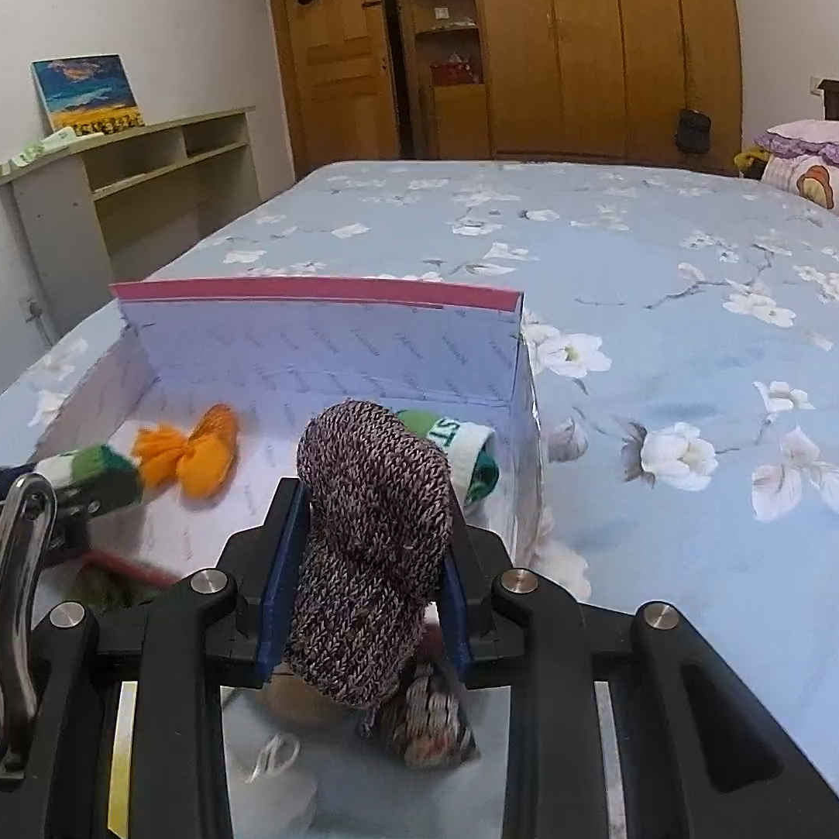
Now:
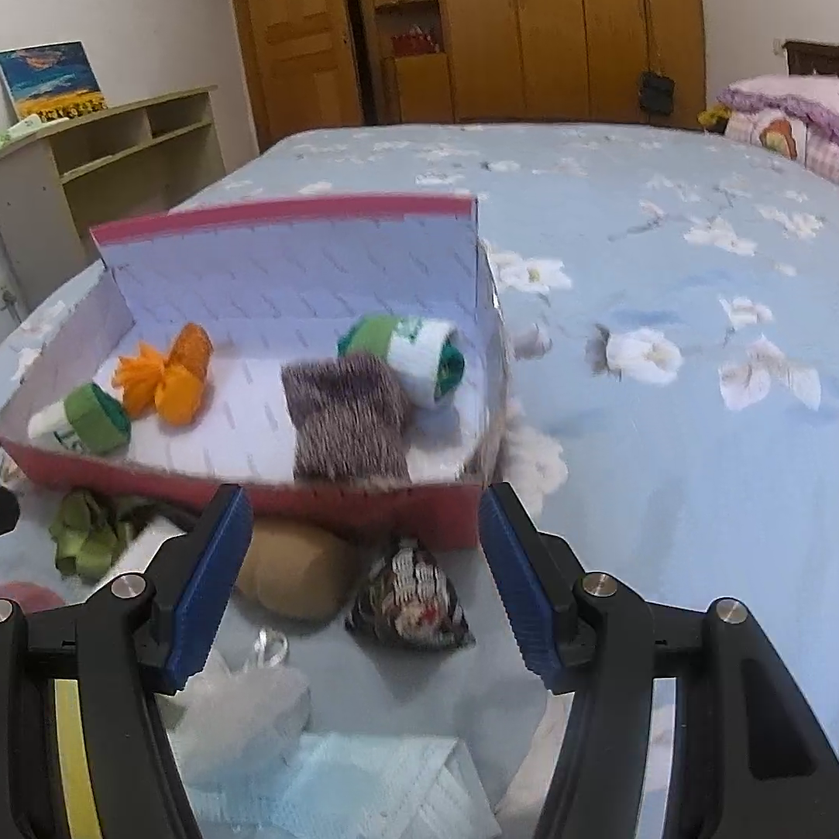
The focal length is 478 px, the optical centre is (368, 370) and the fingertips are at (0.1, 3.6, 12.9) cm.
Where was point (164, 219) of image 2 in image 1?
[189, 282]
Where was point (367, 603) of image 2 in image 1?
[379, 724]
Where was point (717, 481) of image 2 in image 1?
[737, 600]
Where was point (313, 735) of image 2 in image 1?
[318, 835]
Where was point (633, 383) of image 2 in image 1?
[665, 489]
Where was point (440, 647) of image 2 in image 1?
[445, 766]
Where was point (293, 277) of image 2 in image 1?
[322, 354]
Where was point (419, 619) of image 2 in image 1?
[428, 752]
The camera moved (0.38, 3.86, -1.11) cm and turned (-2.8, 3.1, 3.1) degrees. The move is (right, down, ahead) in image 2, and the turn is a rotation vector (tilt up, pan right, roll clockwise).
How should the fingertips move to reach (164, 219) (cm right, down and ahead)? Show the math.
In image 1: (189, 282)
Lens distortion: too large to triangulate
Depth ≈ 28.8 cm
Right of the camera ≈ -13.6 cm
Down from the camera ≈ -10.1 cm
From the fingertips = (right, down, depth) - fingertips = (-13.6, -10.1, 28.8) - (0.1, 3.6, 12.9) = (-13.7, -13.7, 15.9) cm
Between the fingers? no
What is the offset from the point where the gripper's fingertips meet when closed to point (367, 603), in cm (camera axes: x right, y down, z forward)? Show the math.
In image 1: (379, 724)
Lens distortion: too large to triangulate
Depth ≈ 15.8 cm
Right of the camera ≈ 0.0 cm
Down from the camera ≈ 8.5 cm
From the fingertips = (right, down, depth) - fingertips = (0.0, 8.5, 15.8) - (0.1, 3.6, 12.9) = (-0.1, 4.9, 2.9) cm
Between the fingers? no
